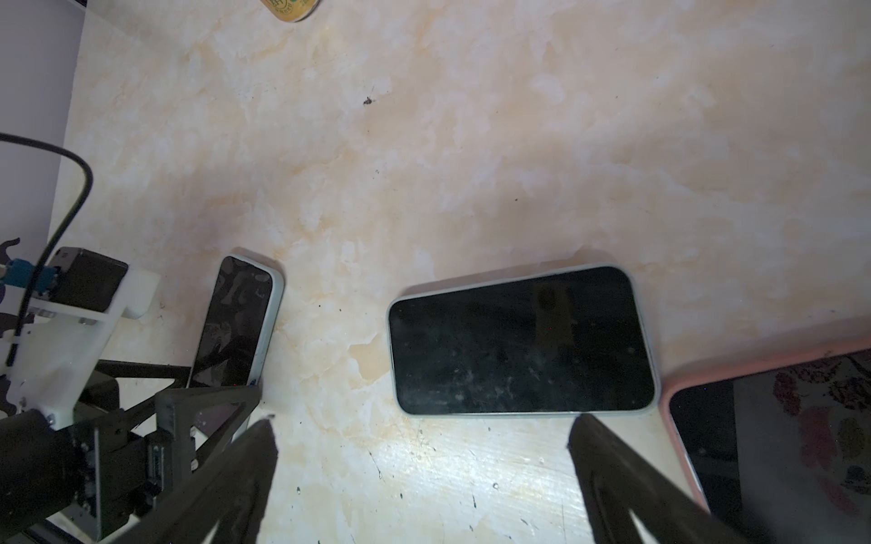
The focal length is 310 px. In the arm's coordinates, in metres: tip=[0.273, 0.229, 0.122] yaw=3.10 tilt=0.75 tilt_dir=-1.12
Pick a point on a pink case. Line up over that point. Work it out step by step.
Pink case: at (678, 376)
Going straight down, the gripper lands at: (485, 376)
Error right in the image ≈ 0.097 m
Error up in the image ≈ 0.003 m
Image right, in the arm's axes = (cos(yaw), sin(yaw)) = (cos(3.10), sin(3.10)) = (-0.999, 0.042)
Image up, in the arm's axes = (-sin(yaw), cos(yaw)) = (-0.042, -0.999)
Move = error right × image right + error up × image up = 0.097 × (-0.999, 0.042) + 0.003 × (-0.042, -0.999) = (-0.097, 0.001) m
New position = tip + move = (0.273, 0.229) + (-0.097, 0.001) = (0.176, 0.230) m
Length of the move = √((-0.097)² + 0.001²) = 0.097 m
Lined up before the move (within 0.02 m)? 0.097 ≥ 0.02, so no
